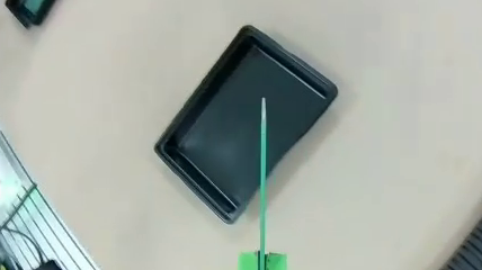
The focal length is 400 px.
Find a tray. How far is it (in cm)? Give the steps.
Pixel: (208, 145)
Endpoints: (192, 190), (293, 56)
Apparent size = sqrt((293 - 192)**2 + (190 - 56)**2) = 168 px
Actual size ~ 19.1 cm
Depth = focal length * actual size / apparent size = 400 * 19.1 / 168 = 45.5 cm
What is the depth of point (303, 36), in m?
0.459
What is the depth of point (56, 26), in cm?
61.0
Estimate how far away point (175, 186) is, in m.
0.505
